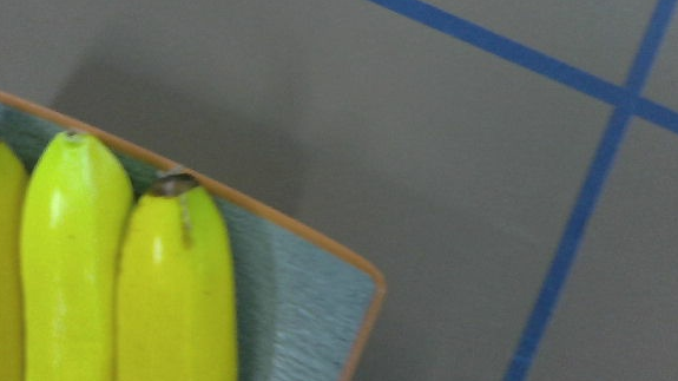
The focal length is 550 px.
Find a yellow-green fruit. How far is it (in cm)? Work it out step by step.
Location: (78, 203)
Endpoints: (21, 260), (116, 270)
Apparent size = sqrt((116 - 21)^2 + (270 - 260)^2) = 96 px
Real size: about 3.2 cm
Depth = focal length * real size / apparent size = 550 * 3.2 / 96 = 18.3 cm
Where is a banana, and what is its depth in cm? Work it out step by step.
Location: (175, 301)
Endpoints: (118, 284), (234, 284)
Apparent size = 234 - 118 = 116 px
Real size: about 4.0 cm
Depth = focal length * real size / apparent size = 550 * 4.0 / 116 = 19.0 cm
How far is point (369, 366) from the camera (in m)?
0.265
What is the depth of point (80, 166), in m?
0.187
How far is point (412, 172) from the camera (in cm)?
27.1
